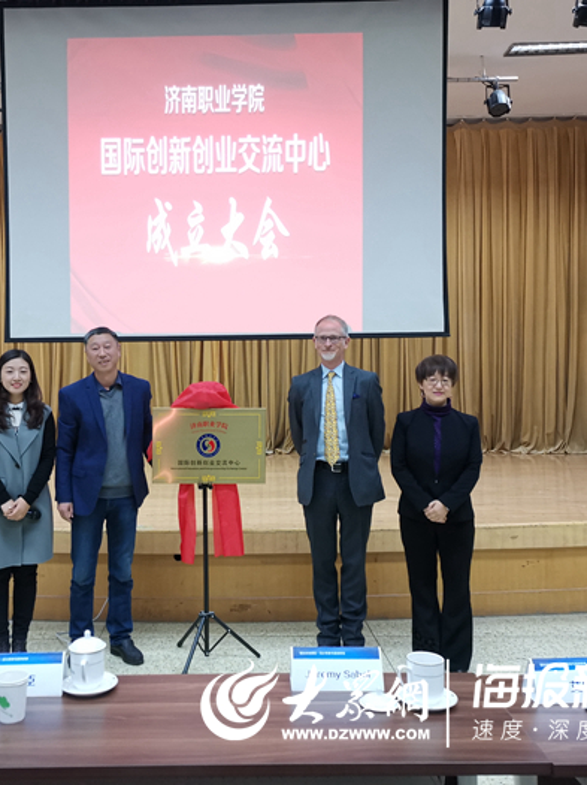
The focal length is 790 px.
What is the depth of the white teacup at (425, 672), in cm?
172.8
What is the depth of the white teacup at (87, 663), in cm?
185.1
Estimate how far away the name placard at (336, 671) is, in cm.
185.1
